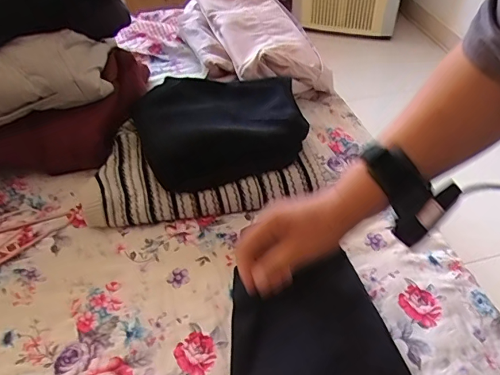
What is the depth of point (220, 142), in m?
0.703
